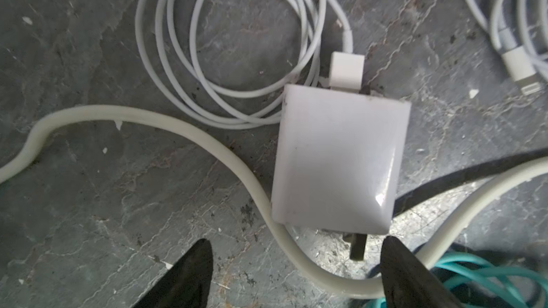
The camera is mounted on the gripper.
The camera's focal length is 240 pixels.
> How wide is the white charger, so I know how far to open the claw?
4.7 centimeters
